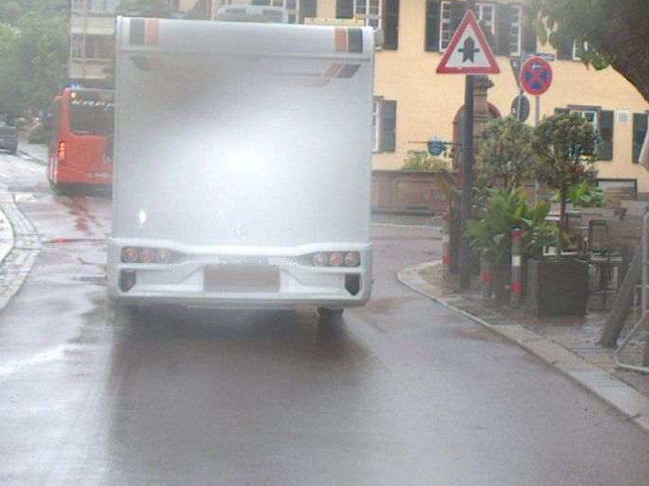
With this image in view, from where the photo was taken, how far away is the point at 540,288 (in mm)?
15201

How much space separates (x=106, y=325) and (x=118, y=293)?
0.87 feet

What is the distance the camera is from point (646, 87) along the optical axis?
1197 cm

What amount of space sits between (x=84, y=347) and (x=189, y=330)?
0.85m

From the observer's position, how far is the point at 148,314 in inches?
498

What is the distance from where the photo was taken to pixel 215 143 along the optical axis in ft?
41.6

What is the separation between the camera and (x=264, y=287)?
41.8 feet

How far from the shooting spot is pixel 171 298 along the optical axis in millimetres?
12631

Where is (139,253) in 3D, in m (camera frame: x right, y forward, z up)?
(-1.51, 12.60, -0.08)

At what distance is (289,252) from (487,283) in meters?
4.76

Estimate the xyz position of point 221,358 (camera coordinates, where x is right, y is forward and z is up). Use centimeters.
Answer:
(-83, 1267, -90)

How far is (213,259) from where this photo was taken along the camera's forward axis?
12650mm

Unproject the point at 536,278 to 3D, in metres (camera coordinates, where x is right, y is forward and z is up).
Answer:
(2.12, 15.30, -0.34)

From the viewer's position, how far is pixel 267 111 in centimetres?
1272

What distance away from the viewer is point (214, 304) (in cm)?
1266
